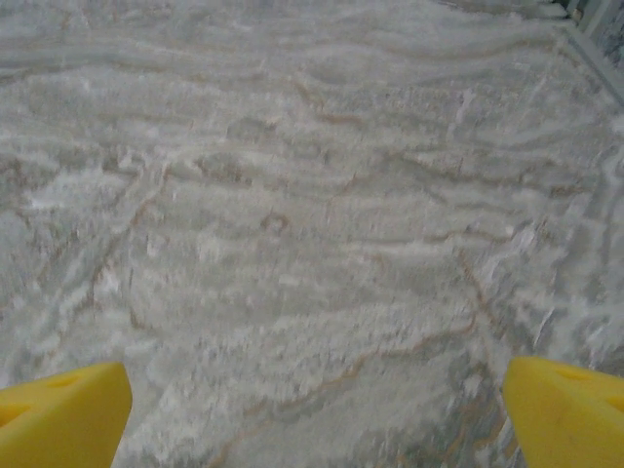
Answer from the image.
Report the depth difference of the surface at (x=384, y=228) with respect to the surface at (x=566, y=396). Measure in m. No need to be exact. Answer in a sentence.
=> The depth of the surface at (x=384, y=228) minus the depth of the surface at (x=566, y=396) comes out to 0.13m.
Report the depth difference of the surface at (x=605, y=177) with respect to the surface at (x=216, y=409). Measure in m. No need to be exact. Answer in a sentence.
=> The depth of the surface at (x=605, y=177) minus the depth of the surface at (x=216, y=409) comes out to 0.07m.
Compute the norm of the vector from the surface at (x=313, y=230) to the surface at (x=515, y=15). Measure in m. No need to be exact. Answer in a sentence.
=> Measured in 3D, the distance from the surface at (x=313, y=230) to the surface at (x=515, y=15) is 0.28m.
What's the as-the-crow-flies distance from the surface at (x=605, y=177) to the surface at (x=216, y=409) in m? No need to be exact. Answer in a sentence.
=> Going straight from the surface at (x=605, y=177) to the surface at (x=216, y=409) covers 0.24m.
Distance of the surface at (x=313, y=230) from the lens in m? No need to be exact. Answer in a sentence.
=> The range from the camera to the surface at (x=313, y=230) is 0.20m.
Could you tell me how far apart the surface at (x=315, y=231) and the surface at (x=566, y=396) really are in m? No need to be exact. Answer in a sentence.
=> A string stretched from the surface at (x=315, y=231) to the surface at (x=566, y=396) would measure 0.14m.
